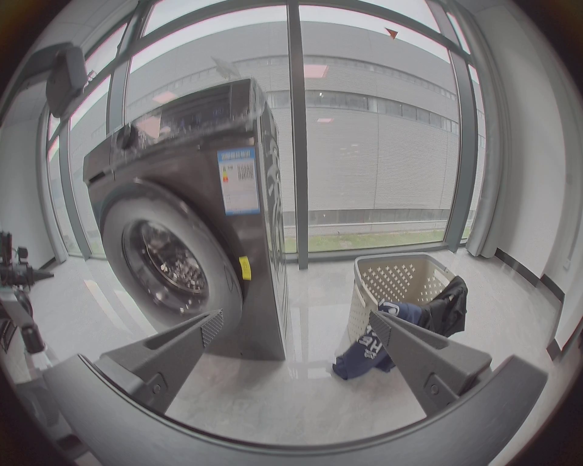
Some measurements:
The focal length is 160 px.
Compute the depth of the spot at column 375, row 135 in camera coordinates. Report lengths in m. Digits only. 0.895
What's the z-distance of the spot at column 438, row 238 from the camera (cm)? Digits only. 122.1
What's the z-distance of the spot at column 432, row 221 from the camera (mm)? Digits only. 1152
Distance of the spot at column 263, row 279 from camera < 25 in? Yes
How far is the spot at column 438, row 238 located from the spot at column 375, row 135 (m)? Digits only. 1.179
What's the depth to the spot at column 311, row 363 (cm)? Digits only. 51.2
